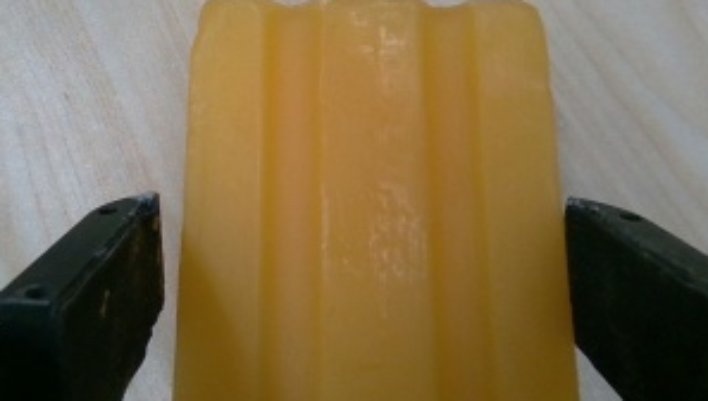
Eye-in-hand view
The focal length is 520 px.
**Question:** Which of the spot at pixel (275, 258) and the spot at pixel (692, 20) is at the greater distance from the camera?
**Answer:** spot at pixel (692, 20)

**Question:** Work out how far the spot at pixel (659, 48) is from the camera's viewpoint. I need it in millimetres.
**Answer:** 140

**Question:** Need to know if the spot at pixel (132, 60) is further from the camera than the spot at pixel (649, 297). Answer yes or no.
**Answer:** yes

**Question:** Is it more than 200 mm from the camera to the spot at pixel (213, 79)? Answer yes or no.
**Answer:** no

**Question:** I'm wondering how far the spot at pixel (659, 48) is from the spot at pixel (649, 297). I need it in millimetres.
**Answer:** 92

